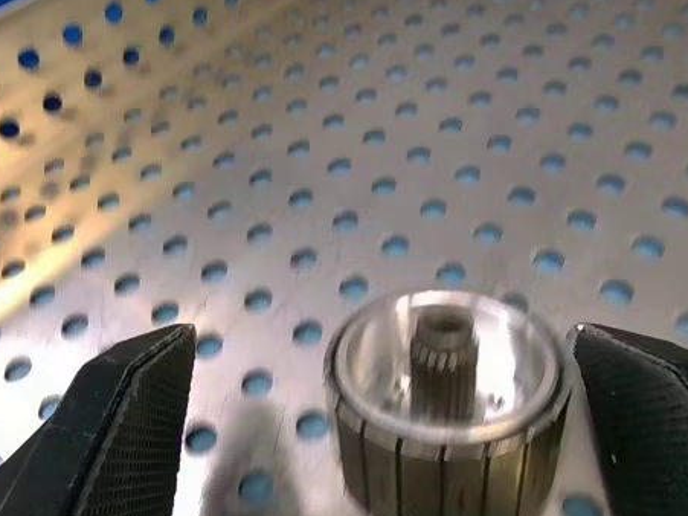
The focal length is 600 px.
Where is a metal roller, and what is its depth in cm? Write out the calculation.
Location: (452, 385)
Endpoints: (332, 393), (558, 449)
Apparent span = √((558 - 332)² + (449 - 393)²) = 233 px
Actual span ≈ 3.6 cm
Distance = focal length × actual span / apparent span = 600 × 3.6 / 233 = 9.3 cm
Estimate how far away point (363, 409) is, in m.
0.092
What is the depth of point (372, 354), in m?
0.103
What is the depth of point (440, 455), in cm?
8.5
